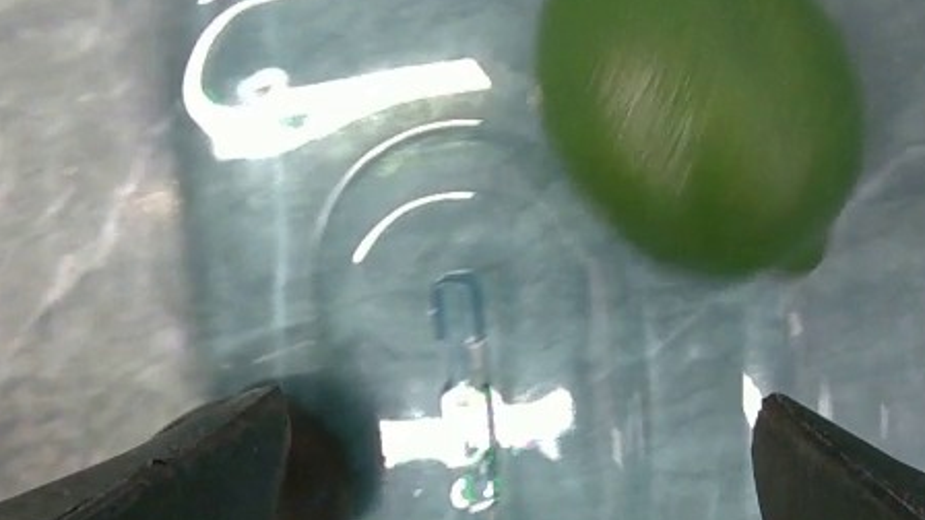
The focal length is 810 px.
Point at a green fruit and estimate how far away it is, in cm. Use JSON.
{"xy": [703, 93], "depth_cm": 15.9}
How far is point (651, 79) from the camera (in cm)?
16.1
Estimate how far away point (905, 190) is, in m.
0.217
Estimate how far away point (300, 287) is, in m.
0.251
